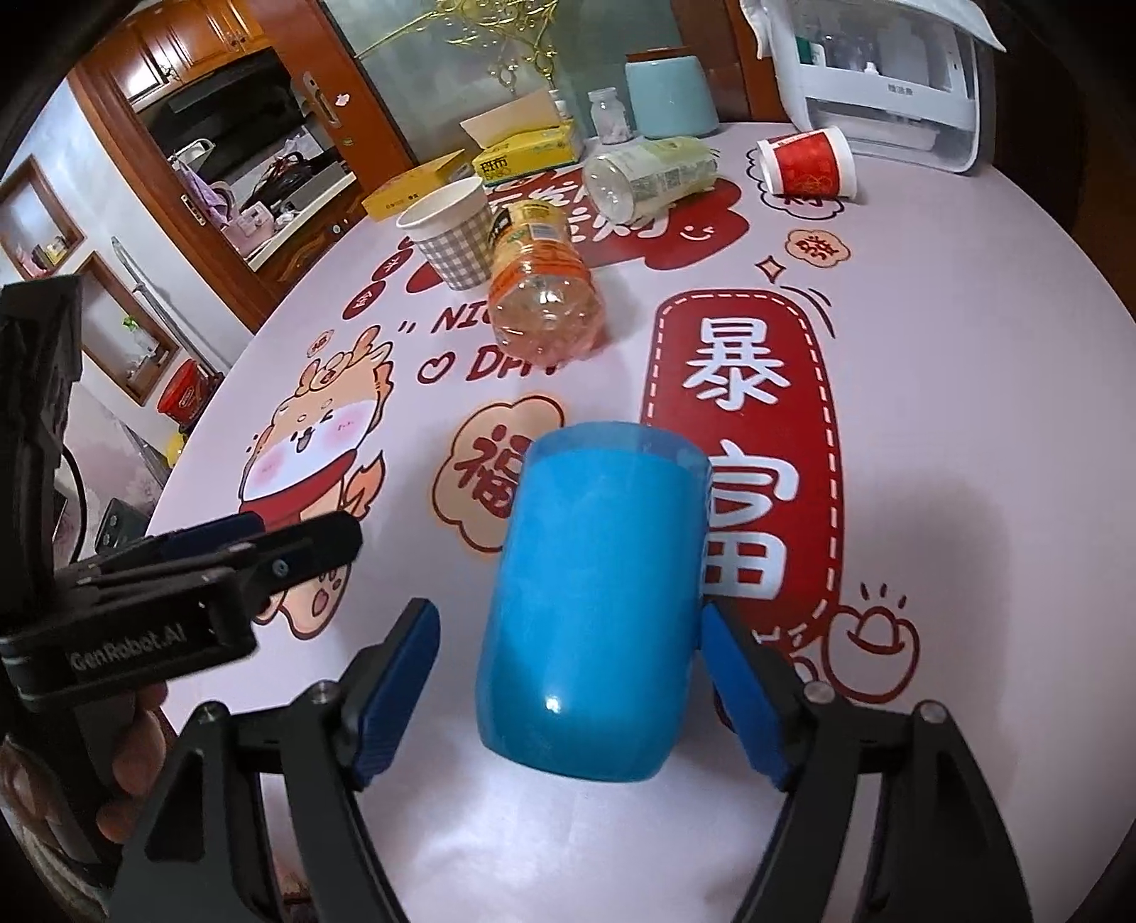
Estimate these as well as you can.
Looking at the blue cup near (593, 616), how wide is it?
Just about 0.062 m.
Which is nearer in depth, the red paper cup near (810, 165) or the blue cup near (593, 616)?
Should be the blue cup.
